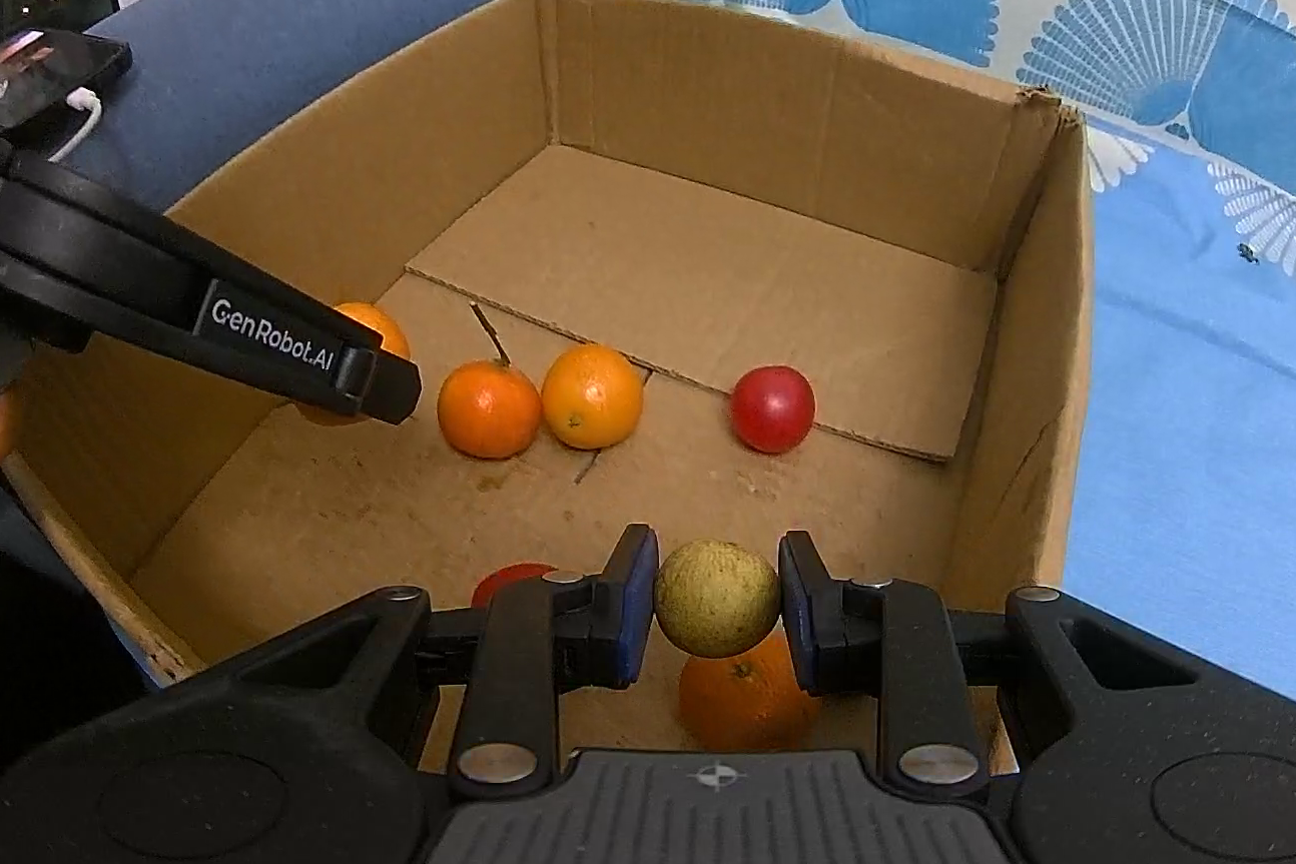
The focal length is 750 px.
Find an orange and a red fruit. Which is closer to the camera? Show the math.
Orange: at (745, 696), depth ≈ 18.1 cm
Red fruit: at (770, 408), depth ≈ 26.8 cm
Depths: 18.1 < 26.8
Answer: orange
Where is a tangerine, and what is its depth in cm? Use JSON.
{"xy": [487, 408], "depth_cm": 25.4}
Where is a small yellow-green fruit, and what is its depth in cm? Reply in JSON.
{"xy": [716, 596], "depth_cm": 12.2}
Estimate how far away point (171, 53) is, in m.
0.269
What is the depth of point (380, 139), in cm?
29.3
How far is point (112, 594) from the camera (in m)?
0.112
